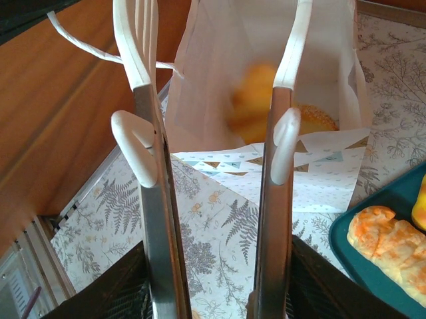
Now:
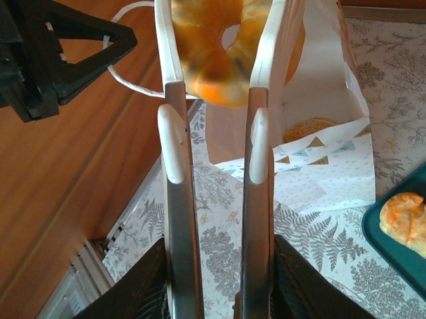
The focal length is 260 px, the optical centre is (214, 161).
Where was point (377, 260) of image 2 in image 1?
hidden
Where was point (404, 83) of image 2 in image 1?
[392, 88]
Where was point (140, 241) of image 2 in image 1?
[94, 223]
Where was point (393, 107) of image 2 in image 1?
[378, 113]
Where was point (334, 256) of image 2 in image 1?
hidden
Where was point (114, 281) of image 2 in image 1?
[63, 265]
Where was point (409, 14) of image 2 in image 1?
[407, 15]
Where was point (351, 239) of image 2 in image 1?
[315, 246]
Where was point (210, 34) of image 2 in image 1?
out of view
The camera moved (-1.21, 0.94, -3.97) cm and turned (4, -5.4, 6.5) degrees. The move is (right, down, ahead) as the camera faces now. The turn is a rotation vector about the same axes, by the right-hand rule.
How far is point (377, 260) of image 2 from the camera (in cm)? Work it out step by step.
Same point in image 1: hidden, so can't triangulate
Depth ≈ 33.8 cm
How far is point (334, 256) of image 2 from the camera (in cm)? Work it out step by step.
Same point in image 1: hidden, so can't triangulate
Depth ≈ 36.5 cm
